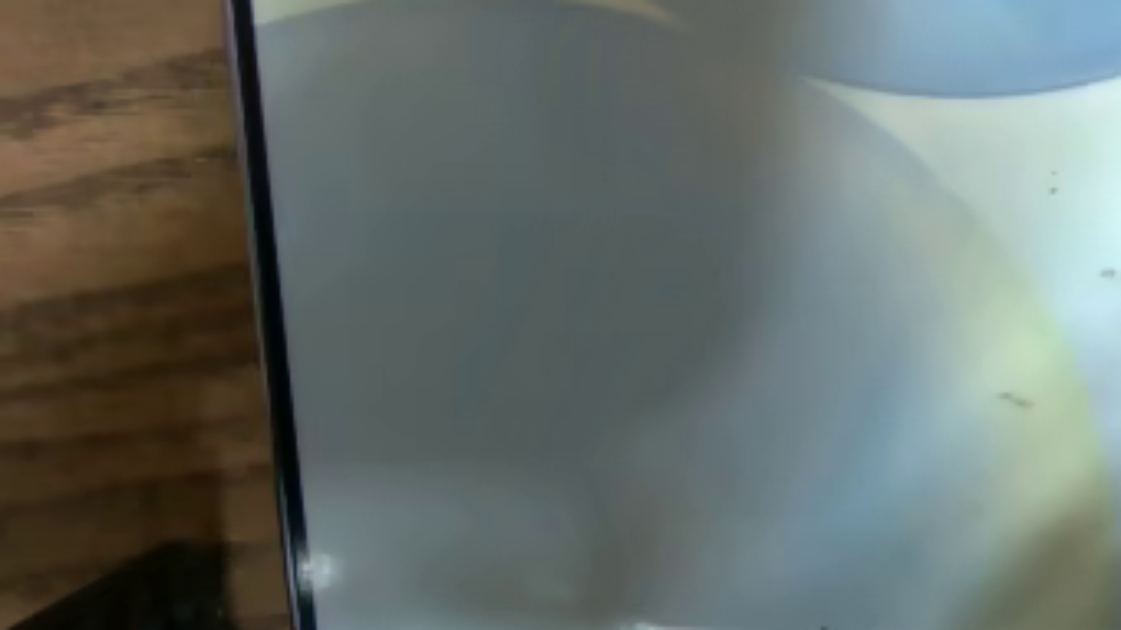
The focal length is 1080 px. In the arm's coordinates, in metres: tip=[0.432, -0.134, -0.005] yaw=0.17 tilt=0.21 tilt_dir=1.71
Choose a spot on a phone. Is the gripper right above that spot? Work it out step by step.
Phone: pixel (766, 51)
Where the gripper would land: (658, 598)
Gap right in the image ≈ 0.008 m
Gap up in the image ≈ 0.049 m
Image right, in the arm's axes = (cos(yaw), sin(yaw)) = (cos(0.17), sin(0.17)) = (0.986, 0.169)
Image up, in the arm's axes = (-sin(yaw), cos(yaw)) = (-0.169, 0.986)
Move = gap right · image right + gap up · image up = 0.008 · (0.986, 0.169) + 0.049 · (-0.169, 0.986) = (0.000, 0.050) m
Target = tip + move = (0.432, -0.134) + (0.000, 0.050) = (0.432, -0.084) m
Length of the move = √(0.000² + 0.050²) = 0.050 m
Lined up (within 0.02 m)? 0.050 ≥ 0.02, so no
